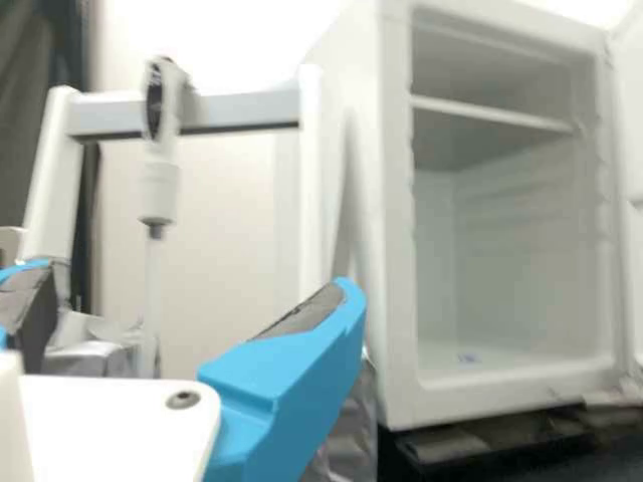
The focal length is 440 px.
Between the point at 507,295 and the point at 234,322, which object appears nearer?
the point at 507,295

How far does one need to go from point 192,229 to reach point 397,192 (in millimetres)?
911

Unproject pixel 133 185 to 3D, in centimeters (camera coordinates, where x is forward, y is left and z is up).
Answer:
(125.5, 54.7, 15.8)

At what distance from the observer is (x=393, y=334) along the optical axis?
39.5 centimetres

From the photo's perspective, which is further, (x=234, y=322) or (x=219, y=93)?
(x=234, y=322)

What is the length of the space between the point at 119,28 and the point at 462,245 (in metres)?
1.148

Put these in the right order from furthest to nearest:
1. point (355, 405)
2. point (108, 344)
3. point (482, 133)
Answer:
1. point (482, 133)
2. point (108, 344)
3. point (355, 405)

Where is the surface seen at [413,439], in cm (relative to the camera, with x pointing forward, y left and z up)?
(39.2, -7.8, -17.7)

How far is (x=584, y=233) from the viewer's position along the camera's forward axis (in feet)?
1.677

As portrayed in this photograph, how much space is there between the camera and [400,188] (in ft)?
1.336

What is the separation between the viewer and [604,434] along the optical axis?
436 mm

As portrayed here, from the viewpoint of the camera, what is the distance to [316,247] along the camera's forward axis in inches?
14.92

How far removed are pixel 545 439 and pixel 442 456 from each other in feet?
0.379

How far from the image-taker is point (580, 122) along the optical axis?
51.4 cm

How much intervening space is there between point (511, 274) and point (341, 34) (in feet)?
1.252

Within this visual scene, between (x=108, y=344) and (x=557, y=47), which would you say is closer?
(x=108, y=344)

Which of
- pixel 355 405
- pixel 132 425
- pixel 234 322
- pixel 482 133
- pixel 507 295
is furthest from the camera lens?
pixel 234 322

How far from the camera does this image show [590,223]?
505mm

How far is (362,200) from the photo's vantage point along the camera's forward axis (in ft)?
1.390

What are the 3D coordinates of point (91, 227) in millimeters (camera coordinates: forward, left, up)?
(1216, 642, 37)

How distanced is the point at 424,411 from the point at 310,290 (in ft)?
0.510

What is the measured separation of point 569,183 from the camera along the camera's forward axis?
20.81 inches

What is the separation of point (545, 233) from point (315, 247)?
336mm
